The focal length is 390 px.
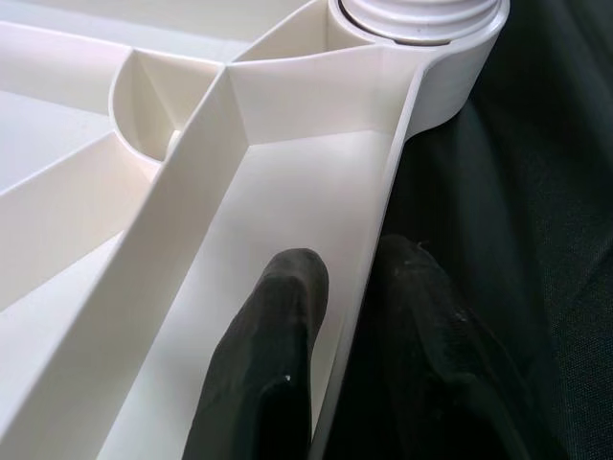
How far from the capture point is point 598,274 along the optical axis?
5.04 inches

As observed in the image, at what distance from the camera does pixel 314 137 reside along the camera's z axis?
0.171m

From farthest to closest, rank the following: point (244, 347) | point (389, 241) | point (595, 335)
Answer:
point (595, 335), point (389, 241), point (244, 347)

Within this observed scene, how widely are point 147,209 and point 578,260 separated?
0.462 feet

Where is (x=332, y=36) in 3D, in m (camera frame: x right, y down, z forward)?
(0.009, -0.079, 0.159)

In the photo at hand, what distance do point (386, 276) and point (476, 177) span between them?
93 millimetres

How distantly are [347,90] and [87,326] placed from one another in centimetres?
11.7

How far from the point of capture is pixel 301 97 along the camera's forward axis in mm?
154

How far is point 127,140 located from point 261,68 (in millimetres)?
56

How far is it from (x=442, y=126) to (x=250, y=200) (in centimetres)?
8.7

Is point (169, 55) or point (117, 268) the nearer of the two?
point (117, 268)

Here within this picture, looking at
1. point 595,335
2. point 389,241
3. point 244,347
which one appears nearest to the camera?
point 244,347

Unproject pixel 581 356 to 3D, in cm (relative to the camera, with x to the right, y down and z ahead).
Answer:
(8.1, 3.8, 11.5)

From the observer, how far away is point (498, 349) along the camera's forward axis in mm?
60

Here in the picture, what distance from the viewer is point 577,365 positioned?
4.48 inches

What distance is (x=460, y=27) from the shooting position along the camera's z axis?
132mm

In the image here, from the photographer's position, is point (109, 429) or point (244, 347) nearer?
point (244, 347)

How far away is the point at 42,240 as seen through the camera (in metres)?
0.137

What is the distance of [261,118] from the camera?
0.539ft

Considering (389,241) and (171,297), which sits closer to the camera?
(389,241)

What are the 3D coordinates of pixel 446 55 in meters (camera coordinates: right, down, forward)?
(0.047, -0.060, 0.134)

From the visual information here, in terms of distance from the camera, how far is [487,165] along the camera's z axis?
0.154 meters

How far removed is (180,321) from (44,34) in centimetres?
13.9
